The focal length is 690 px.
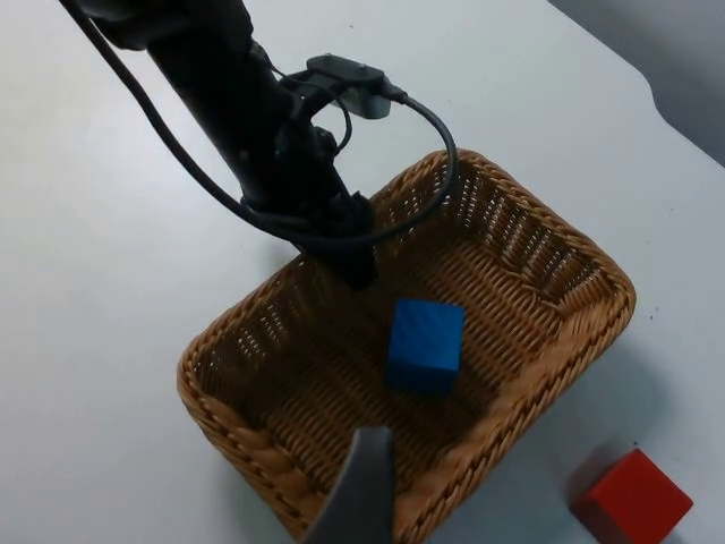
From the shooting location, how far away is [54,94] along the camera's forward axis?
25.75 inches

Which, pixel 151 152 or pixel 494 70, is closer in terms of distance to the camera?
pixel 151 152

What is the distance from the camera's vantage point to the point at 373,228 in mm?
540

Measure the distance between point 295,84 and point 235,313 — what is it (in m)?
0.162

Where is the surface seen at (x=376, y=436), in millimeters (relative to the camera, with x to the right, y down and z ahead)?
(2, 23, 110)

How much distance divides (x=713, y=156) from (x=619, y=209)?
17.9cm

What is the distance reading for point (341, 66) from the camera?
473mm

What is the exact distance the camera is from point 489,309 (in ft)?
1.827

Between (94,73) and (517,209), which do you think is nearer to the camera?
(517,209)

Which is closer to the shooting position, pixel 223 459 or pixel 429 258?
pixel 223 459

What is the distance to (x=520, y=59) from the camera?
2.295ft

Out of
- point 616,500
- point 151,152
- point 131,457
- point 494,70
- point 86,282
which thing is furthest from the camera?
point 494,70

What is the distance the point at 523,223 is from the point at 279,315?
0.675 feet

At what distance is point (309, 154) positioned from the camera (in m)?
0.428

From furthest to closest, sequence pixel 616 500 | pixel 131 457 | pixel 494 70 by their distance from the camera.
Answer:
pixel 494 70 > pixel 131 457 > pixel 616 500

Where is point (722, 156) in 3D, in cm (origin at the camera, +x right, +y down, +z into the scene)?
(36.8, -13.8, 71.1)

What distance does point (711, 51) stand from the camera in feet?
2.172

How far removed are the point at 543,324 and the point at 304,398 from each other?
0.198 m

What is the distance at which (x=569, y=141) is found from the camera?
2.145ft

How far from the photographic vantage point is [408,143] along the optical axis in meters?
0.645

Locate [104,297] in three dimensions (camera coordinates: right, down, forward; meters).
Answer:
(-0.207, 0.005, 0.561)

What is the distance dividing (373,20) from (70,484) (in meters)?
0.519

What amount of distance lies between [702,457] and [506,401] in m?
0.161
